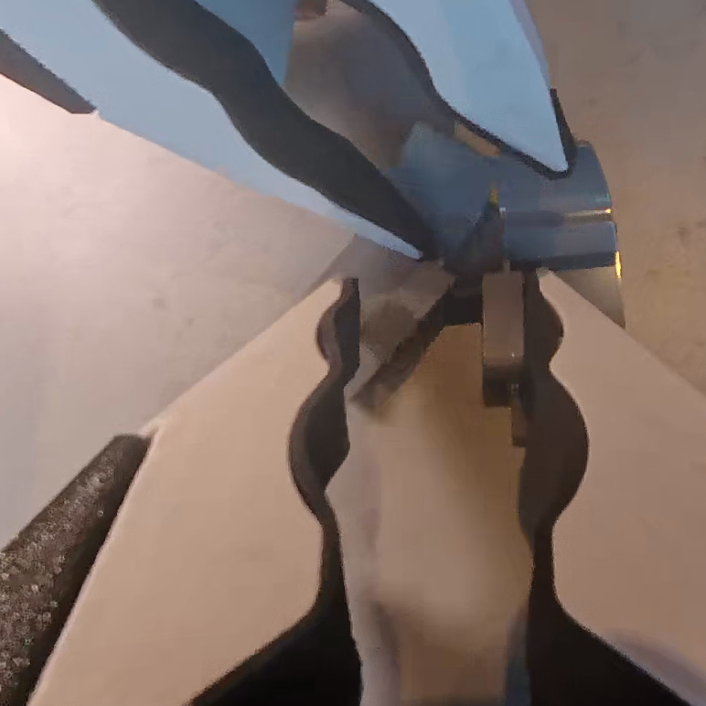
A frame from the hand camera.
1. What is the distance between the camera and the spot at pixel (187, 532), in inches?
~3.3 in
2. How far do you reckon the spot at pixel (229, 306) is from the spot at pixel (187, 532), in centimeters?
~9.3 cm
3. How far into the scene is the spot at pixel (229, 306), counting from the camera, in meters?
~0.172 m
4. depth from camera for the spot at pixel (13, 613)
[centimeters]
~7.7 cm
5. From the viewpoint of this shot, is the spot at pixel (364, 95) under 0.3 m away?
Yes
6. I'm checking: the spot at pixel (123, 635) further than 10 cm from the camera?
No
